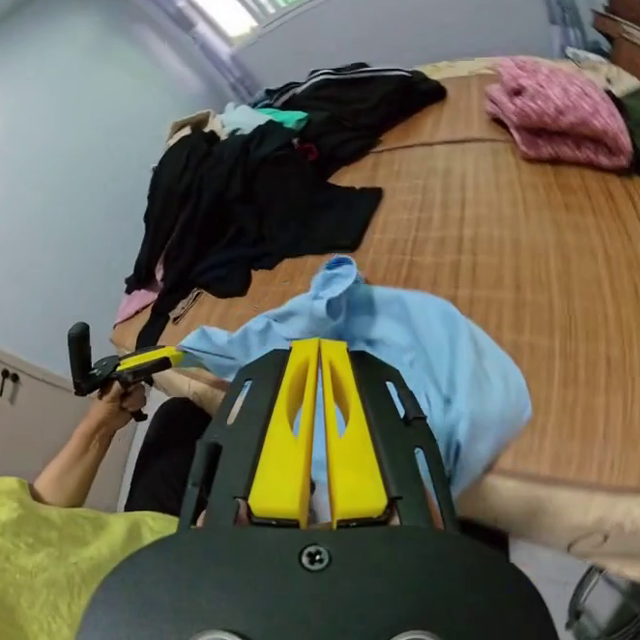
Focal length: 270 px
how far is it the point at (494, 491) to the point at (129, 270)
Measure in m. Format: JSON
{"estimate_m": 1.940}

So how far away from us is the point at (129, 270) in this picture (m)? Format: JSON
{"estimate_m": 1.456}

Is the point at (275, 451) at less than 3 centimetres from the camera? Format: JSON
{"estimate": false}

